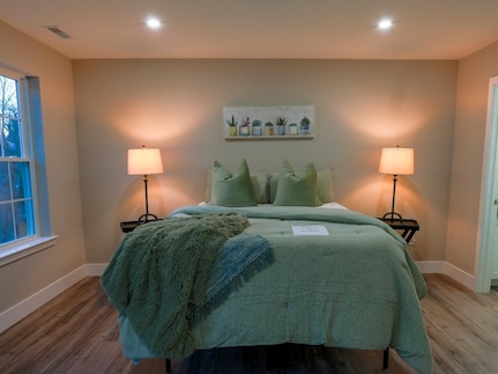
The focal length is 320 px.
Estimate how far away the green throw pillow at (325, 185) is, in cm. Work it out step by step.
Edge pixels: (324, 168), (327, 202)
True size: about 36.1 cm
Size in pixels = sqrt((327 - 324)^2 + (202 - 168)^2) = 34 px
Distance = focal length * true size / size in pixels = 320 * 36.1 / 34 = 339.8 cm
